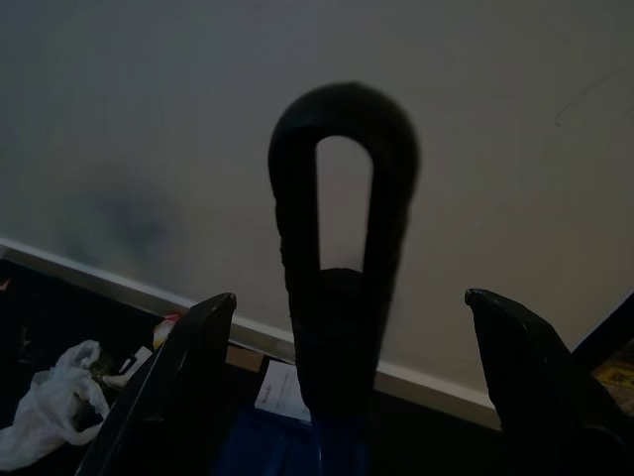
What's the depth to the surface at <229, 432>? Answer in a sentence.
In this image, the depth of the surface at <229, 432> is roughly 698 millimeters.
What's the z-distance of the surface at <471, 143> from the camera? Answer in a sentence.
The range from the camera to the surface at <471, 143> is 366 millimeters.
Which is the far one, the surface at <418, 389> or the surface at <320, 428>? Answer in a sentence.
Of the surface at <418, 389> and the surface at <320, 428>, the more remote from the camera is the surface at <418, 389>.
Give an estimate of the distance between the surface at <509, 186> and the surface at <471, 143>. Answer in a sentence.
The distance from the surface at <509, 186> to the surface at <471, 143> is 61 millimeters.
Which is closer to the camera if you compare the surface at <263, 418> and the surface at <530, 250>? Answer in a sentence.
Of the surface at <263, 418> and the surface at <530, 250>, the camera is closer to the surface at <530, 250>.
